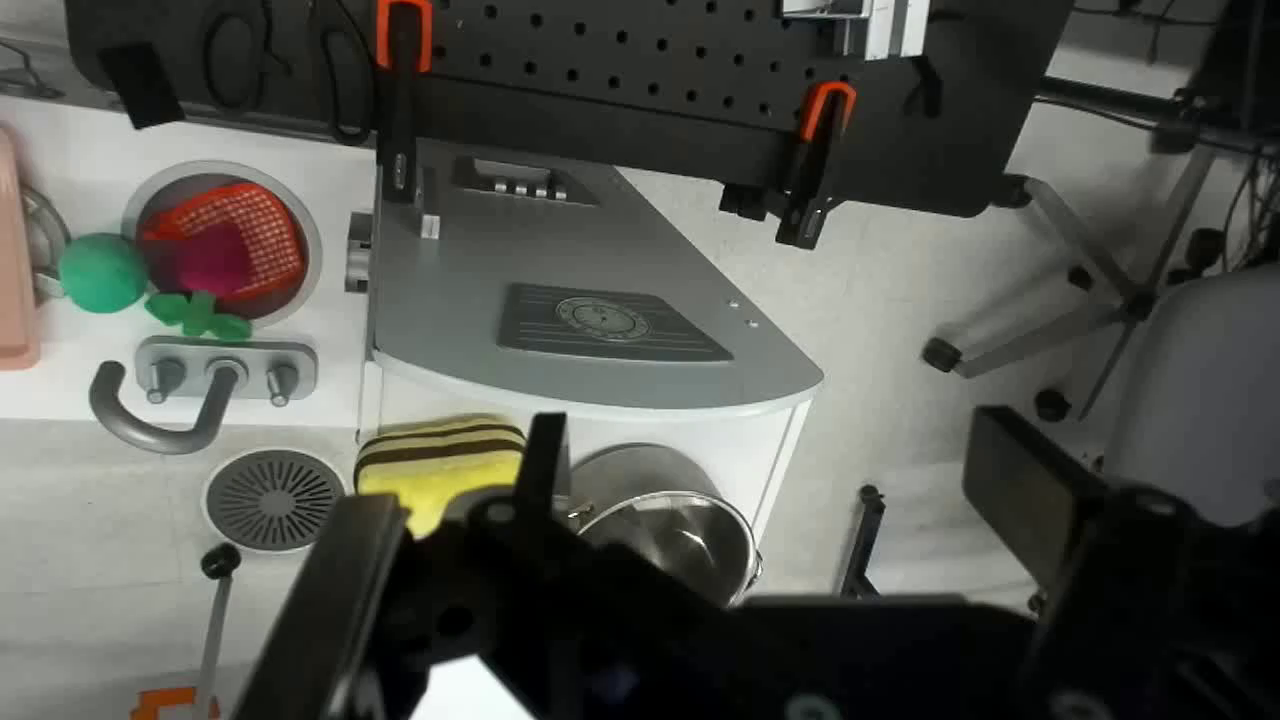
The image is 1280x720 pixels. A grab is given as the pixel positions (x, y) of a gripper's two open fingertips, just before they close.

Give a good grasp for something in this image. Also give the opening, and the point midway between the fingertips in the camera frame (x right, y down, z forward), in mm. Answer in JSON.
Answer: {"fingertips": [[762, 172], [855, 148]], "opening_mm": 69, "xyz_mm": [118, -137, 502]}

